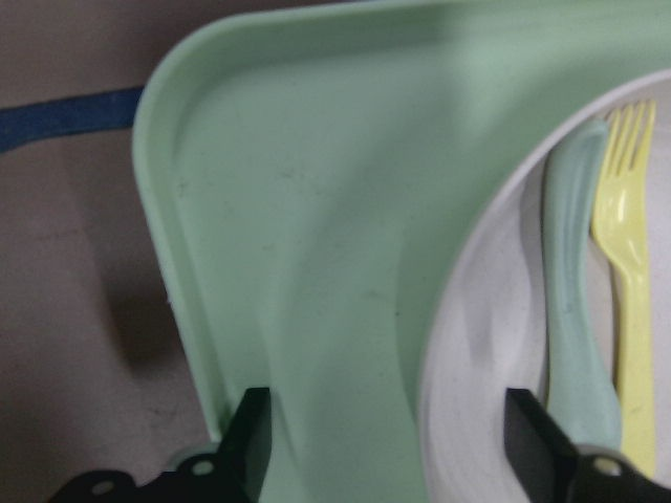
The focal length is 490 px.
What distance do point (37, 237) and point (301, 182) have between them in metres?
0.07

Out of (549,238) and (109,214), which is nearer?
(109,214)

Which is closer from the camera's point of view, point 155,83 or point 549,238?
point 155,83

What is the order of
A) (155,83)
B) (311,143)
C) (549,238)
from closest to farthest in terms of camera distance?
1. (155,83)
2. (311,143)
3. (549,238)

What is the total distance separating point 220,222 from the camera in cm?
13.6

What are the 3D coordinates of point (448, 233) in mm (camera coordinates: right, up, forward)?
(36, 7, 160)

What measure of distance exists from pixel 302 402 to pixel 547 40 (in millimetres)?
142

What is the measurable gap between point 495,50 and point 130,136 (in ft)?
0.37

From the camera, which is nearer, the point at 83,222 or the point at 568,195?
the point at 83,222

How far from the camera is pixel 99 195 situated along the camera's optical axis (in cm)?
12.6

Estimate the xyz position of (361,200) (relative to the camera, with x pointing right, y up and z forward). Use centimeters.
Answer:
(0.7, 1.6, 14.9)

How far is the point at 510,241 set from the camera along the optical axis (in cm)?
16.0

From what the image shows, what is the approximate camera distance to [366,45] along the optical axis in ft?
0.46

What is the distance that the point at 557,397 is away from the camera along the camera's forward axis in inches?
6.72

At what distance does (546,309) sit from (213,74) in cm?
13.2

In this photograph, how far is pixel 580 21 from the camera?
16.2 cm

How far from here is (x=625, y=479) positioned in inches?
4.01

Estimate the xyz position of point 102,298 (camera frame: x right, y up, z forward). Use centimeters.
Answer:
(-6.4, -1.2, 13.1)

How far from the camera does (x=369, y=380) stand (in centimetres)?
16.0

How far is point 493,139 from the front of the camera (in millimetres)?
160

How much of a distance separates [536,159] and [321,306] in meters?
0.08

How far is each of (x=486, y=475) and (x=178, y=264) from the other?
13.1 cm

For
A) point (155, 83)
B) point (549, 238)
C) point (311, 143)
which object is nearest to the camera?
point (155, 83)
